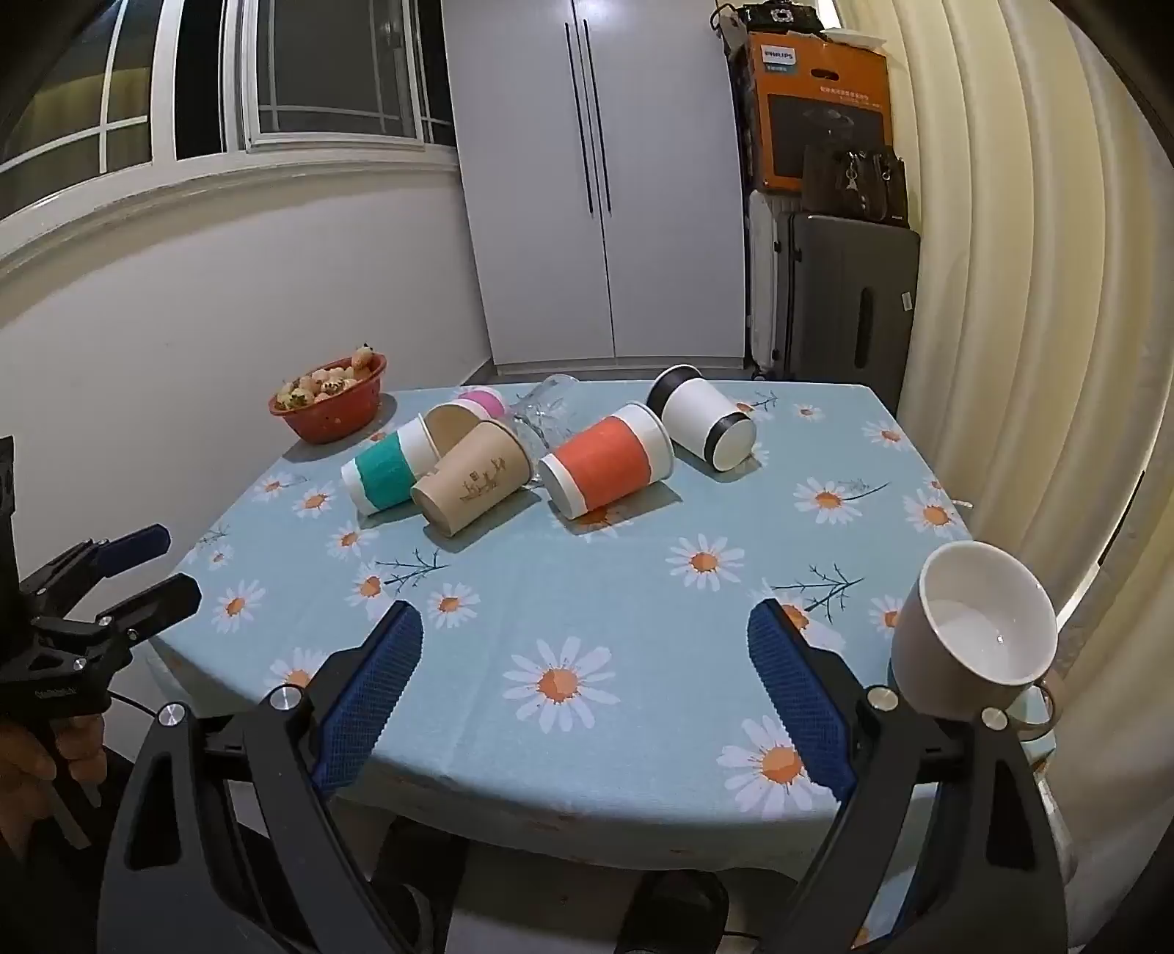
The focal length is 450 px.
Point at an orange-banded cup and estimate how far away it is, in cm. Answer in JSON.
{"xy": [607, 459], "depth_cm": 33.4}
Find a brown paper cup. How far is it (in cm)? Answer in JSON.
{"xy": [474, 475], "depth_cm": 34.5}
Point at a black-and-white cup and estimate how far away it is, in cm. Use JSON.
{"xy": [703, 417], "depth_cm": 37.5}
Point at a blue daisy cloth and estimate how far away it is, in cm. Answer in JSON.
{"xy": [624, 588], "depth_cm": 29.8}
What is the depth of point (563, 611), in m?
0.29
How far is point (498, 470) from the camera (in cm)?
35.6
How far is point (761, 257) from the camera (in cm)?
126.4
